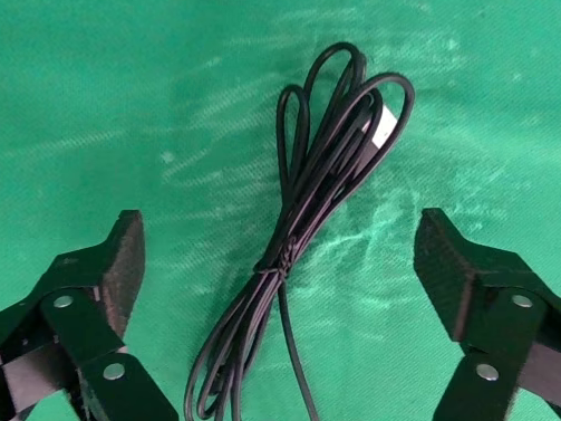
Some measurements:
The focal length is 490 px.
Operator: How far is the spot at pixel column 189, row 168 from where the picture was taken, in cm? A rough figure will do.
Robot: 17 cm
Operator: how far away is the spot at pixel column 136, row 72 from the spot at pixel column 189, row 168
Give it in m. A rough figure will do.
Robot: 0.04 m
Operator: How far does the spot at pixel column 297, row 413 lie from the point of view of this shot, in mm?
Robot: 194 mm
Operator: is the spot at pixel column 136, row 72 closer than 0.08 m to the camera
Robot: Nope
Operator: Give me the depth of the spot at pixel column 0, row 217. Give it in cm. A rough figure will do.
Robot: 16 cm
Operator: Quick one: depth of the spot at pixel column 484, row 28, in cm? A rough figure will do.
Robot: 18 cm
